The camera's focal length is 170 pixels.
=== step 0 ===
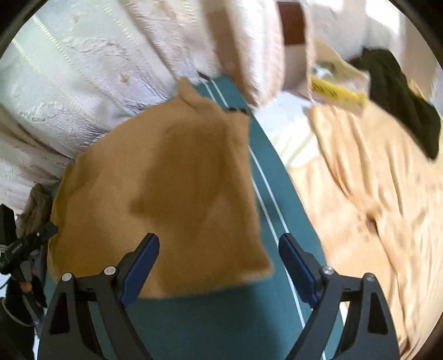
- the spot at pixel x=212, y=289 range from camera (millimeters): 146
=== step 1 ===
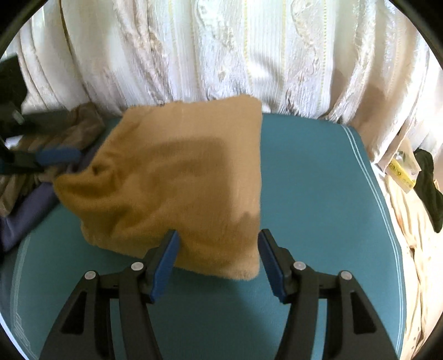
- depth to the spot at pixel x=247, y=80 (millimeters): 289
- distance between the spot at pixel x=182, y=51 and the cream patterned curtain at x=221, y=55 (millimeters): 73
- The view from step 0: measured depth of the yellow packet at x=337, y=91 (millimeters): 211
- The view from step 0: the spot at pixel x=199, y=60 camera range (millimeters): 254
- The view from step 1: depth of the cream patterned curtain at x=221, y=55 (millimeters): 244
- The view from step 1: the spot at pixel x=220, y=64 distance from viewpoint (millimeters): 260
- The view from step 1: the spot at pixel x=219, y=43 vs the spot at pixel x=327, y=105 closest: spot at pixel x=219, y=43
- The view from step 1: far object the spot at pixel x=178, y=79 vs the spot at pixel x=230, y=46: spot at pixel x=178, y=79
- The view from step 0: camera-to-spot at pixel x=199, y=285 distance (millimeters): 150
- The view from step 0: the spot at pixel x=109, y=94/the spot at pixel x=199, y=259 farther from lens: spot at pixel x=109, y=94
